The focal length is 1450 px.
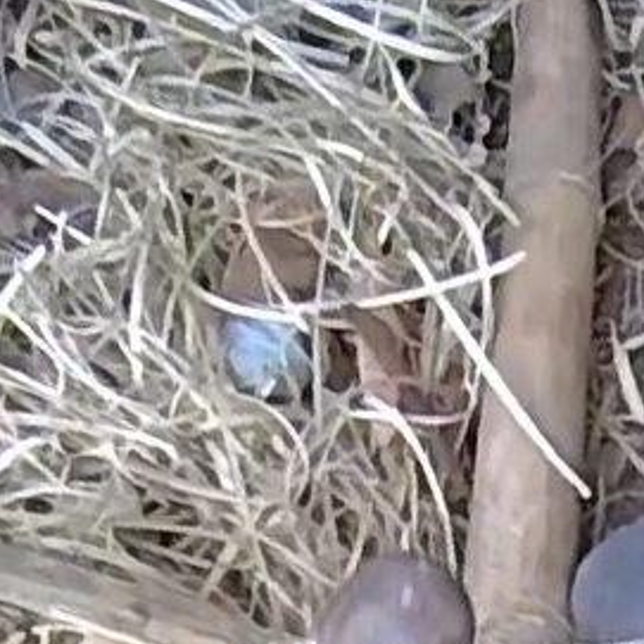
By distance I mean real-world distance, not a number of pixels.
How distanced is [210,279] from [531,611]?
214mm

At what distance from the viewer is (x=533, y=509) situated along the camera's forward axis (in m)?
0.57

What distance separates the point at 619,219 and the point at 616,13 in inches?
5.57

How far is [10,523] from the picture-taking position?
0.58 metres

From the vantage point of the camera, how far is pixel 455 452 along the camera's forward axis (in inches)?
23.87

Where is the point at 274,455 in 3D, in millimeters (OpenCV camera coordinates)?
(-20, 55, 606)

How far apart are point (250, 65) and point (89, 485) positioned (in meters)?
0.26

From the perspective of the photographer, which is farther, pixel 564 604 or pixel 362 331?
pixel 362 331

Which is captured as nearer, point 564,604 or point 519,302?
point 564,604

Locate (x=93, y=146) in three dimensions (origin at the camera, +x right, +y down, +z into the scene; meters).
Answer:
(-0.109, -0.084, 0.697)

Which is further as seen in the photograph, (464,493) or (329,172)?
(329,172)

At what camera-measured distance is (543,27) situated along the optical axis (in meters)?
0.74

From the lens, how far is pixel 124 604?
49.9 cm

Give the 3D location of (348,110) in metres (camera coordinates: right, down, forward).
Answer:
(0.013, -0.104, 0.713)

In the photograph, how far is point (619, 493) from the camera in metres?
0.62

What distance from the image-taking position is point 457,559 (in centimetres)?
58.8

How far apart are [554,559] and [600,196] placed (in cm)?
20.4

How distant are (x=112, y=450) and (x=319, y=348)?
9.6cm

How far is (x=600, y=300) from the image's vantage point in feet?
2.23

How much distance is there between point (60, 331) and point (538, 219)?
0.22m

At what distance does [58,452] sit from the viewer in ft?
1.93
